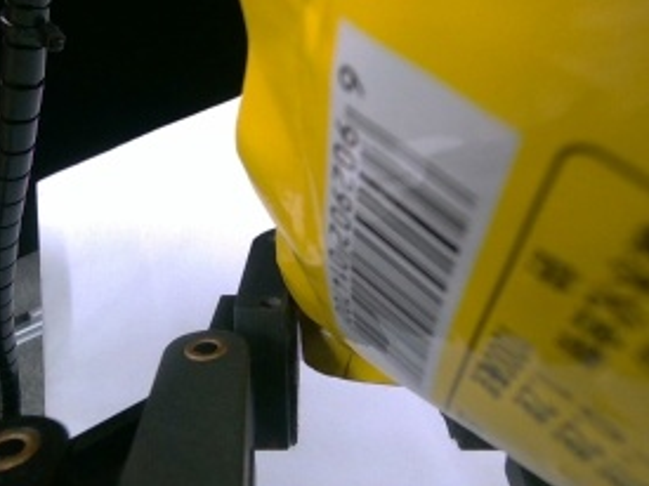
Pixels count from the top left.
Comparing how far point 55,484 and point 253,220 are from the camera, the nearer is point 55,484.
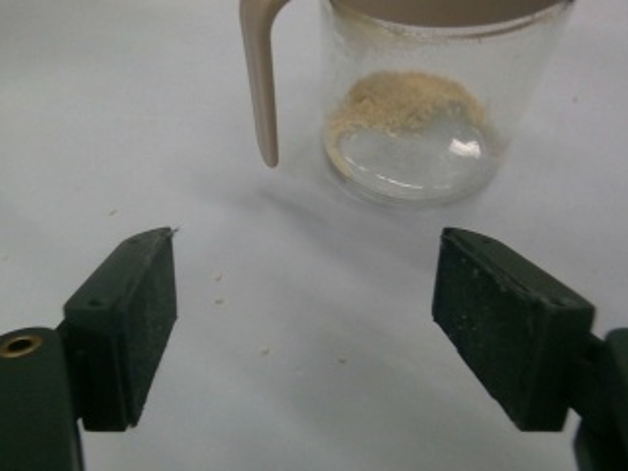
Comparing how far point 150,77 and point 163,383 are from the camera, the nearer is point 163,383.
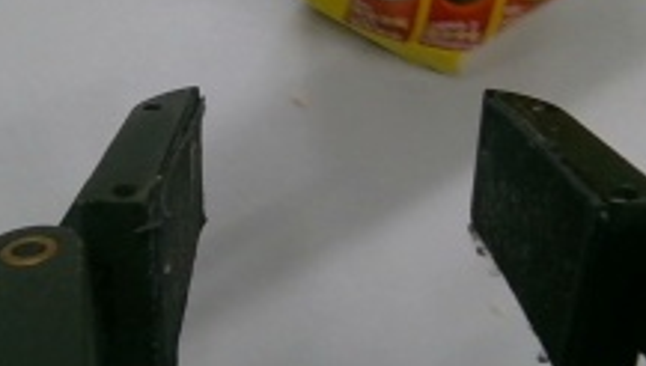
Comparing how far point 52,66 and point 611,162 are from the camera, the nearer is point 611,162.
